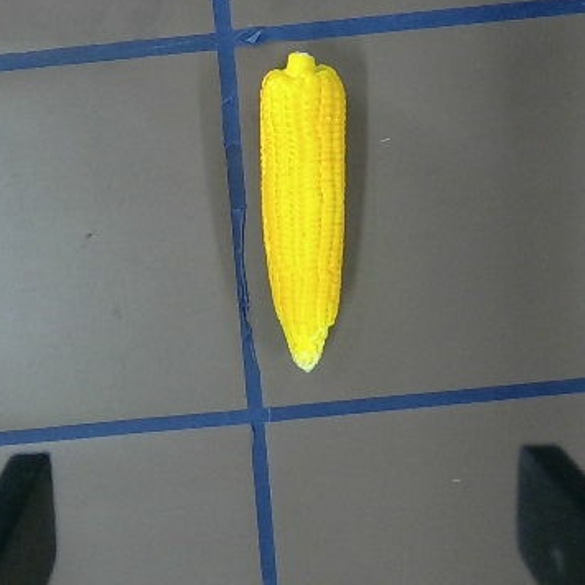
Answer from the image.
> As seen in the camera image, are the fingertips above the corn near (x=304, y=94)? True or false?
false
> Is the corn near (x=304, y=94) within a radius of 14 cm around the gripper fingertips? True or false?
false
